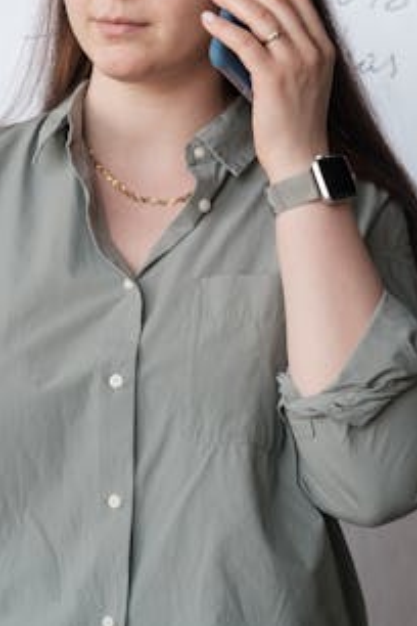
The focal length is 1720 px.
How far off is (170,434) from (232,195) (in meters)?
0.20

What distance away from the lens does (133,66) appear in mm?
1276

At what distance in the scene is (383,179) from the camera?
136 cm

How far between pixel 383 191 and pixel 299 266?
15 centimetres

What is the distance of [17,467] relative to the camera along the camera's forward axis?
1236 mm

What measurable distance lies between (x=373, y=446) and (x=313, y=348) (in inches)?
3.1

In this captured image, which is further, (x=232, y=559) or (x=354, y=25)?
(x=354, y=25)

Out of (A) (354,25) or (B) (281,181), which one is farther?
(A) (354,25)

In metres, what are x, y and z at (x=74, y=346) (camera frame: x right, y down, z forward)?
(-0.10, 0.02, 1.25)

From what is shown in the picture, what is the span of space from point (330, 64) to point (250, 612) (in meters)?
0.41

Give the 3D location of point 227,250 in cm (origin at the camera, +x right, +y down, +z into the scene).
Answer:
(1, -5, 128)

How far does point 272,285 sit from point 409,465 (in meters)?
0.17

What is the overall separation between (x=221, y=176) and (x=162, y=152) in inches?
2.2

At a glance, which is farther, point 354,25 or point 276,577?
point 354,25

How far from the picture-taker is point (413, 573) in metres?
2.26

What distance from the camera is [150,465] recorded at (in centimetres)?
123

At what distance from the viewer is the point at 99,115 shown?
1.34 metres

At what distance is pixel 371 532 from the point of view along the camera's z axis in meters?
2.28

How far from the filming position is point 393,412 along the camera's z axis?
1197 mm

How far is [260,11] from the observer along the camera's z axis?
1249 mm

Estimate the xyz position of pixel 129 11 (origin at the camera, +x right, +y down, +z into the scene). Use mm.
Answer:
(-58, -223, 1264)
